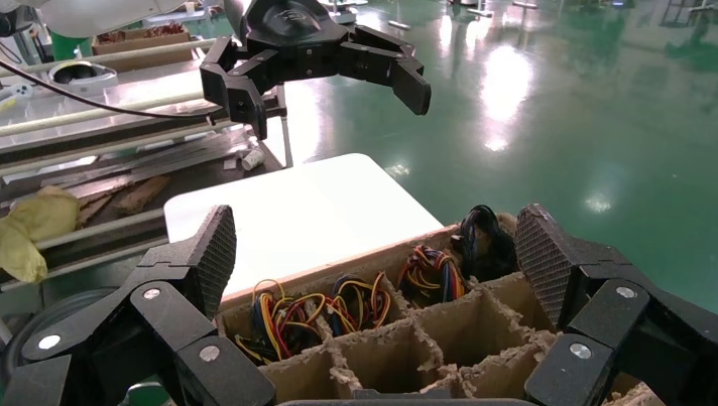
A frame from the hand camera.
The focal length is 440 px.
From the lens, pixel (517, 347) is about 43 centimeters away.
How much farther pixel (393, 205) is than pixel (327, 326) from the camera: 62 centimeters.
Pixel (174, 210) sits 107 centimeters from the camera.
The depth of pixel (329, 360) is 43 centimeters.
Along the camera's viewing axis, pixel (408, 357) is 48 centimeters out.
From the lens, pixel (653, 357) is about 10 centimeters away.
